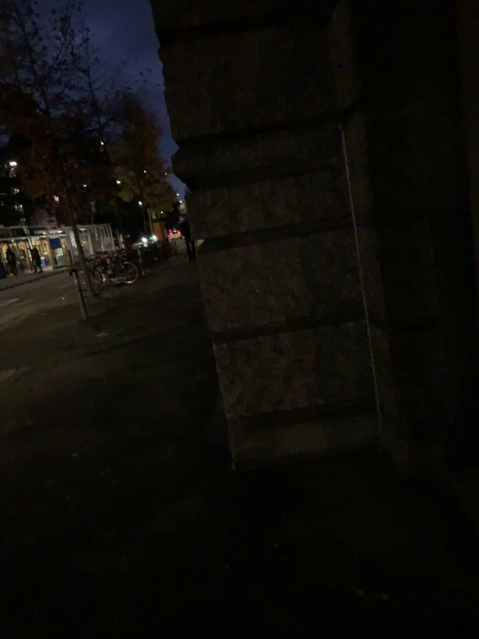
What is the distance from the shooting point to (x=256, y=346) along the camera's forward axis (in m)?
2.93

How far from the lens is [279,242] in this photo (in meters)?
2.80

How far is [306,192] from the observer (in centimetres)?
276

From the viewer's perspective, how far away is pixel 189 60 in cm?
265

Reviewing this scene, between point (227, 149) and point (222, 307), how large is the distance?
81cm

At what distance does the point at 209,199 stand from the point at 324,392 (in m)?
1.22

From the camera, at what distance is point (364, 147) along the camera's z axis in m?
2.34

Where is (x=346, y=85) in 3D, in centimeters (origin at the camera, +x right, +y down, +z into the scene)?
(54, -113, 265)

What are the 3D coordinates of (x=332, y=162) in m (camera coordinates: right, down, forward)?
(0.48, -0.77, 2.73)

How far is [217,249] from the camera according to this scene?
2.80 m

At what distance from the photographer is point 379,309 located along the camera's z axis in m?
2.58

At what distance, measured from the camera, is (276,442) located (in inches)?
119

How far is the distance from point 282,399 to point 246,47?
184 cm

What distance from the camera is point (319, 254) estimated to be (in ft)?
9.28

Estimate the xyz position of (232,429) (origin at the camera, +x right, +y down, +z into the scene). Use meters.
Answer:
(-0.04, 0.66, 3.03)
